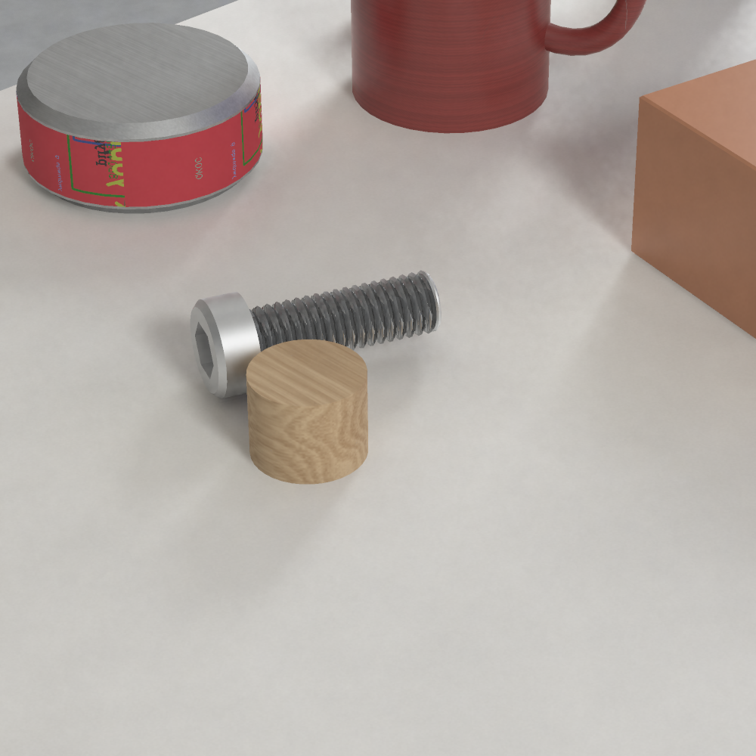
the bolt at (314, 317) depth:
77.5 cm
the can at (140, 117) distance from lens:
85.7 cm
nearer the camera, the cylinder at (308, 411) or point (452, 127):
the cylinder at (308, 411)
